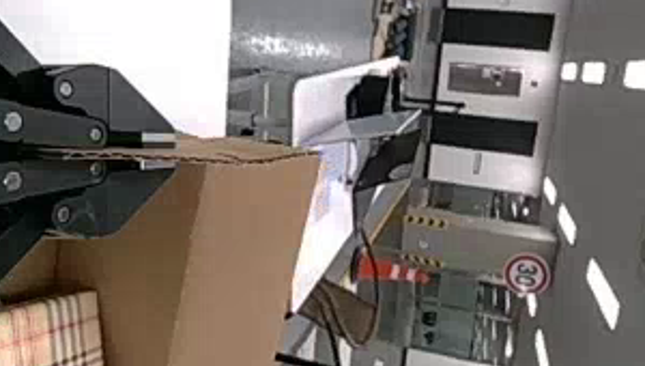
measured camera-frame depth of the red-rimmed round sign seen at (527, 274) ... 4.92 metres.
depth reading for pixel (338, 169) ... 1.41 metres.
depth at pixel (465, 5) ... 9.49 metres.
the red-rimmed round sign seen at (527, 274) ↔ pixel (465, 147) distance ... 5.67 metres.
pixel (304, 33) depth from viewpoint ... 2.99 metres.
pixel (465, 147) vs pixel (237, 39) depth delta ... 7.88 metres.
